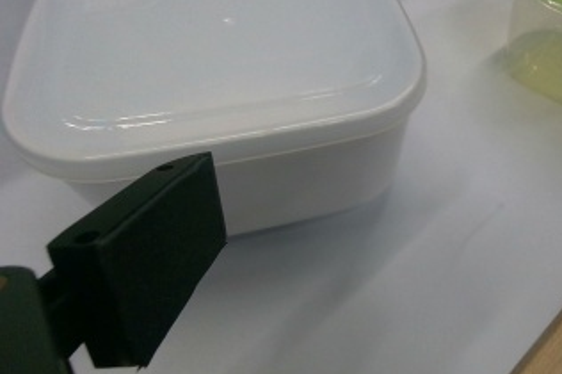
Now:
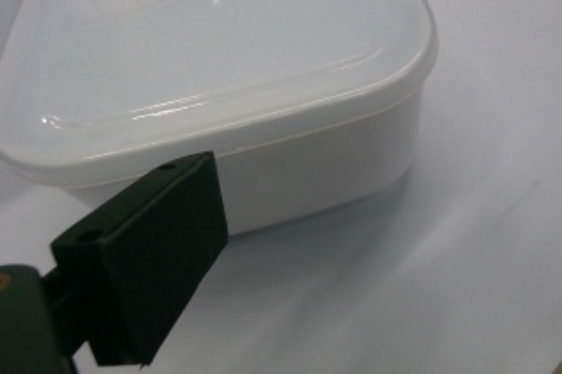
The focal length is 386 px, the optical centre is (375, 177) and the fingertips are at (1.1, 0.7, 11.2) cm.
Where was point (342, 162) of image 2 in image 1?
[333, 176]
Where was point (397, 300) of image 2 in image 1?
[378, 305]
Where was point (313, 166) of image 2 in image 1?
[306, 178]
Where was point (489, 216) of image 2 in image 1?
[461, 232]
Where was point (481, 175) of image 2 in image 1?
[454, 195]
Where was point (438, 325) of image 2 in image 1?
[414, 330]
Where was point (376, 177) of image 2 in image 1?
[361, 191]
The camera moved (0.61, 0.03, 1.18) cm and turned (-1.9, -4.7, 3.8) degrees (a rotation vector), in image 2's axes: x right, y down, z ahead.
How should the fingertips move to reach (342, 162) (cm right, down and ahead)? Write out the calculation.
In image 1: (333, 176)
Lens distortion: small
With the camera's turn undone = (333, 176) rotated by (1.9, 4.7, -3.8) degrees = (364, 165)
Shift in x = 364 - 342 = 22 px
Pixels from centre = 364 - 375 = -11 px
Depth = (focal length * move right - pixels from centre * move ahead) / shift = (386 * 0.61 - (-11) * 1.18) / 22 = (235.46 - (-12.98)) / 22 = 248.44 / 22 = 11.3 cm
Right of the camera = (x - centre x) * depth / focal length = (342 - 375) * 11.3 / 386 = -1.0 cm
Down from the camera = (y - centre y) * depth / focal length = (162 - 177) * 11.3 / 386 = -0.4 cm
Offset = (right, down, depth) - fingertips = (-1.0, -0.4, 11.3) - (1.1, 0.7, 11.2) = (-2.1, -1.1, 0.1) cm
Between the fingers? maybe
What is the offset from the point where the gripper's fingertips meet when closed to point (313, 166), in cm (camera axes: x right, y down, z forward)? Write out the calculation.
In image 1: (306, 178)
Lens distortion: small
With the camera's turn undone = (306, 178) rotated by (1.9, 4.7, -3.8) degrees = (338, 169)
Shift in x = 338 - 313 = 25 px
Pixels from centre = 338 - 375 = -37 px
Depth = (focal length * move right - pixels from centre * move ahead) / shift = (386 * 0.61 - (-37) * 1.18) / 25 = (235.46 - (-43.66)) / 25 = 279.12 / 25 = 11.2 cm
Right of the camera = (x - centre x) * depth / focal length = (313 - 375) * 11.2 / 386 = -1.8 cm
Down from the camera = (y - centre y) * depth / focal length = (166 - 177) * 11.2 / 386 = -0.3 cm
Offset = (right, down, depth) - fingertips = (-1.8, -0.3, 11.2) - (1.1, 0.7, 11.2) = (-2.9, -1.0, 0.0) cm
Between the fingers? maybe
